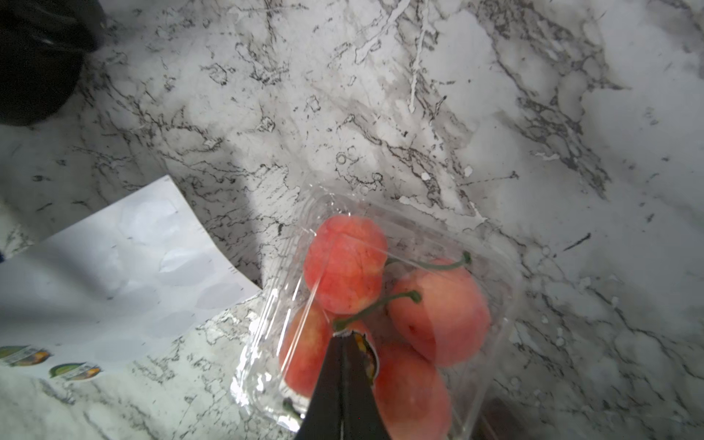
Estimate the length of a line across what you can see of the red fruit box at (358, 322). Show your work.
Real size: about 13.6 cm
Edge pixels: (268, 289), (492, 372)
Size in pixels = sqrt((492 - 268)^2 + (372 - 289)^2) = 239 px
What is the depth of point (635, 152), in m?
0.14
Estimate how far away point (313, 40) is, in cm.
14.3
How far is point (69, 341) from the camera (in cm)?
14.2
